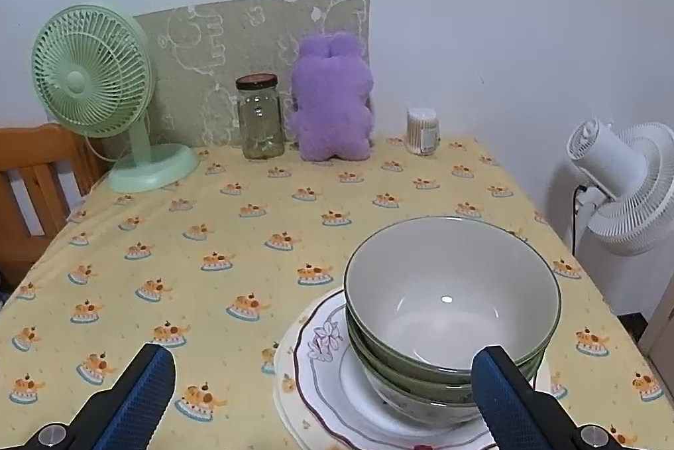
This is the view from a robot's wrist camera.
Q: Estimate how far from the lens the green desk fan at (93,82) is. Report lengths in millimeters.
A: 478
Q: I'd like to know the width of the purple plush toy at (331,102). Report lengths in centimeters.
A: 13
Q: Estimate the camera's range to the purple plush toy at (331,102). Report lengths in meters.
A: 0.63
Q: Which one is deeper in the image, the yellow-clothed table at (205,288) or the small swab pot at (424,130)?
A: small swab pot
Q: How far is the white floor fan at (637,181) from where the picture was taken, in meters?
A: 0.60
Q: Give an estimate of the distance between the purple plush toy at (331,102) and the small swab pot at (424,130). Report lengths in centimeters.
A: 17
